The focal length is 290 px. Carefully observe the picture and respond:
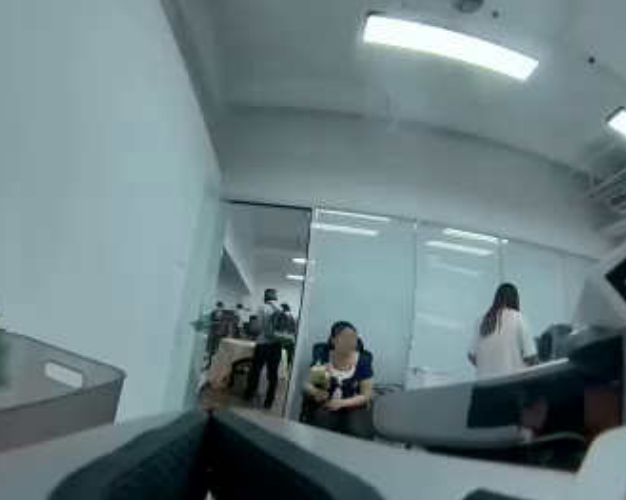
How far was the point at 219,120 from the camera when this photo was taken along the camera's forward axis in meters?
2.82

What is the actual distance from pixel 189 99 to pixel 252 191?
1.32 m

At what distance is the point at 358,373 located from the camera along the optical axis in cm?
213.4

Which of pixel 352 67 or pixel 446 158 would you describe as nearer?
pixel 352 67

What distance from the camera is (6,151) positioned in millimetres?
394

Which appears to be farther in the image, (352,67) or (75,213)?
(352,67)

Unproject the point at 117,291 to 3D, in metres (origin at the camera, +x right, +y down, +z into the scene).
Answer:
(-0.792, 0.171, 0.975)

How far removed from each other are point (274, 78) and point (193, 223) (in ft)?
5.68

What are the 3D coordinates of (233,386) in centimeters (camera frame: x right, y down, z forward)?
(-100.8, 191.6, 361.0)

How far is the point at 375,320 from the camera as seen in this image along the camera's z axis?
2750 millimetres

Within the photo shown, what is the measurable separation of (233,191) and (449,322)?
2.50 metres

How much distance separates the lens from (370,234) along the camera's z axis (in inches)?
115.94

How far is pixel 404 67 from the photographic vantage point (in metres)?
2.51

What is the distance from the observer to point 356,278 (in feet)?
9.29

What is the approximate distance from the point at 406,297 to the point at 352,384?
1.09 metres

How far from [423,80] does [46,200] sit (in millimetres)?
3109

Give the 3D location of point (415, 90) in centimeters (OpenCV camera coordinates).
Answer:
(107.2, -152.3, 275.5)

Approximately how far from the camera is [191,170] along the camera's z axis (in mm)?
1767

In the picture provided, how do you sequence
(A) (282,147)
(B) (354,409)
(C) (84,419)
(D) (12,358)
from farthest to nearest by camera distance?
(A) (282,147), (B) (354,409), (D) (12,358), (C) (84,419)

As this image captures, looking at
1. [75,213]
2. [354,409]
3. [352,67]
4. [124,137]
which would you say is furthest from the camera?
[352,67]

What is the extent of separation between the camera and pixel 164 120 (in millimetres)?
1277

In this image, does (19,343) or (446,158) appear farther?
(446,158)

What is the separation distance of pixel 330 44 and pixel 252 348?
11.593ft
